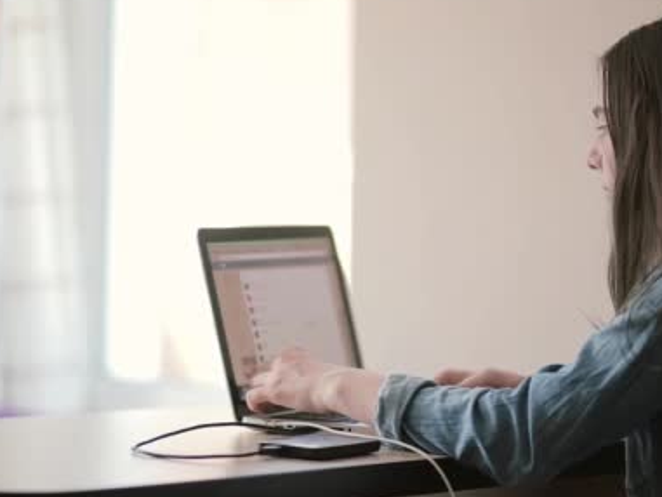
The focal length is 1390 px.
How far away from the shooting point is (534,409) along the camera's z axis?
4.52 ft

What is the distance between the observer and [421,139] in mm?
3346

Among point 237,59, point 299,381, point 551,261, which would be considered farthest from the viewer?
point 237,59

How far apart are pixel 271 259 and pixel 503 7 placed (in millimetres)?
1490

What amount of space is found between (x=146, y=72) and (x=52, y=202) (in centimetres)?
50

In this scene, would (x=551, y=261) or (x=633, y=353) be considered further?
(x=551, y=261)

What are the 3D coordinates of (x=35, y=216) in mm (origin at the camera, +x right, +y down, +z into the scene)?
(-925, -101, 4365)

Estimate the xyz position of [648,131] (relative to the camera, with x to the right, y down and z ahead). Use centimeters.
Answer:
(34, -13, 148)

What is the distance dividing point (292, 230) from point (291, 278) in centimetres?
8

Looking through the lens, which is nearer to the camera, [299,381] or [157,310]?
[299,381]

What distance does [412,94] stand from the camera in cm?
336

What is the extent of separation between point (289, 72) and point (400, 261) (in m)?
1.02

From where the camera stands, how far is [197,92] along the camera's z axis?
14.1ft

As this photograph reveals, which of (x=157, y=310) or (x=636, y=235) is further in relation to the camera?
(x=157, y=310)

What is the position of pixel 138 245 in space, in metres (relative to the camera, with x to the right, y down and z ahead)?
(-0.62, -0.01, 4.45)

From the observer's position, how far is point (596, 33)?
10.1ft

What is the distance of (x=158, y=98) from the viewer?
14.3 feet

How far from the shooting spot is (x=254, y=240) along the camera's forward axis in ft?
6.33

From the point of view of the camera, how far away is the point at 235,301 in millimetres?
1860

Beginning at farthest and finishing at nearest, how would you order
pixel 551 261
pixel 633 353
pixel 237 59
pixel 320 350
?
1. pixel 237 59
2. pixel 551 261
3. pixel 320 350
4. pixel 633 353

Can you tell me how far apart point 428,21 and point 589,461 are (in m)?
1.89

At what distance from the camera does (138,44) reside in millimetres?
4397

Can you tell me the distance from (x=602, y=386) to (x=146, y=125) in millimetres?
3218
